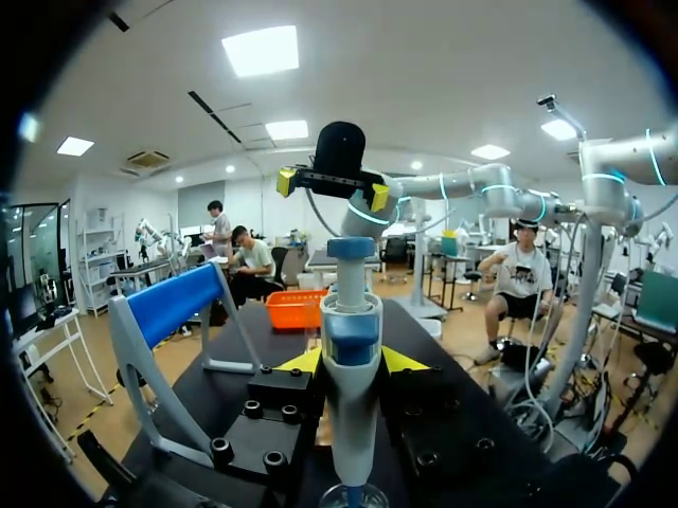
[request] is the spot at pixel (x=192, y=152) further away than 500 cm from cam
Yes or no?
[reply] No
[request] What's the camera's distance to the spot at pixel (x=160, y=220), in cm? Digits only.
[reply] 419.7
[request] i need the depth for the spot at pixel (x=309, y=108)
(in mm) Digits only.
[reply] 2324
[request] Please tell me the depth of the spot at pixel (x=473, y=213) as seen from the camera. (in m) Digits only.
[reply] 5.515
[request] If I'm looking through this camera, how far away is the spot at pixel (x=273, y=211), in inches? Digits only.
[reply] 206.6
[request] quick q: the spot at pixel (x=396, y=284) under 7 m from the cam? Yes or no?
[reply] Yes
